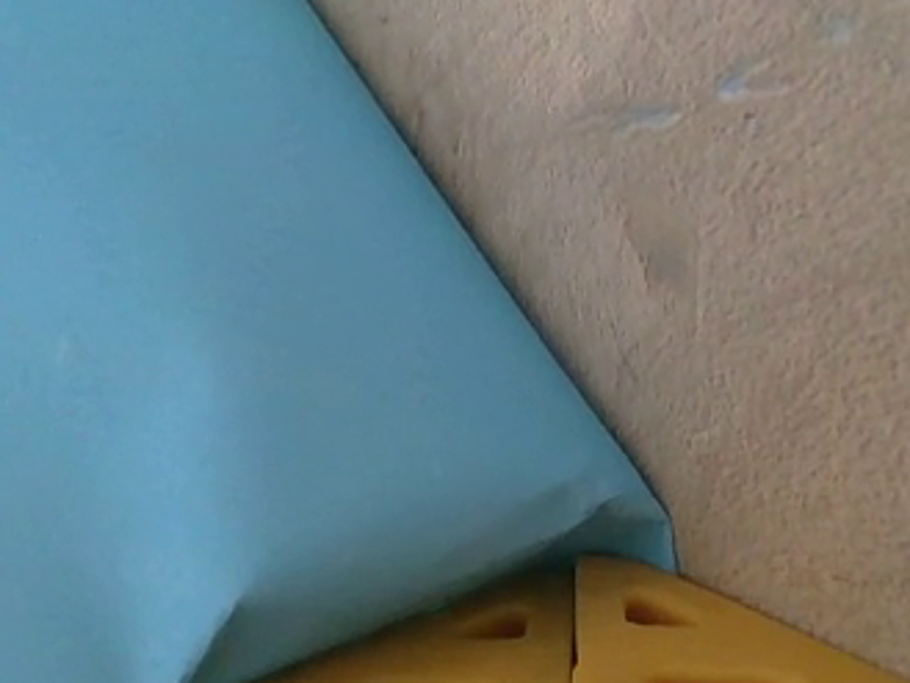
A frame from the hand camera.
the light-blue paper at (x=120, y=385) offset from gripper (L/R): left: 3 cm
